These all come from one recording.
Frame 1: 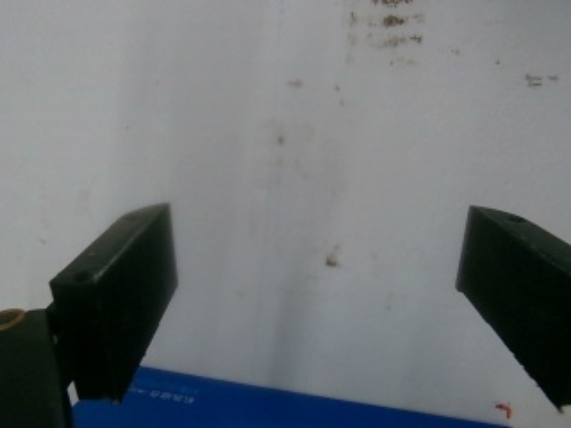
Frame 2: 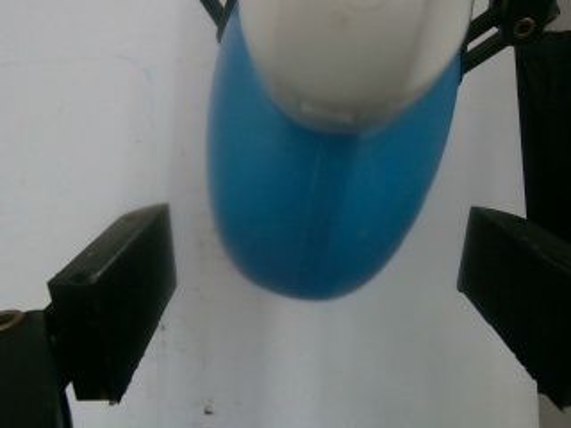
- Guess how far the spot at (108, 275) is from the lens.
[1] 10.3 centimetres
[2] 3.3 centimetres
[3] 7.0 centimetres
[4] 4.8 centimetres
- 3
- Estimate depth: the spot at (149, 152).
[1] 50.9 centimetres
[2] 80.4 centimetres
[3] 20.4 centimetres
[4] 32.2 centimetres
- 4
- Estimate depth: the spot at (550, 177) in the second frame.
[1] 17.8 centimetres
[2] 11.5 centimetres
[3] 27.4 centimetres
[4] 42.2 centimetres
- 4
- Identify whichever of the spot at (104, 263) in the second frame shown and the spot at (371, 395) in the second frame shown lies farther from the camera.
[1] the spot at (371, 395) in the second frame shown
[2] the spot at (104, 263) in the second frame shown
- 1
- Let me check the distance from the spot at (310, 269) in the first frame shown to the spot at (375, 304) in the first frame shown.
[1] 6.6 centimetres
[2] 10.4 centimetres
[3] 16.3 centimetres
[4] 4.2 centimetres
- 4
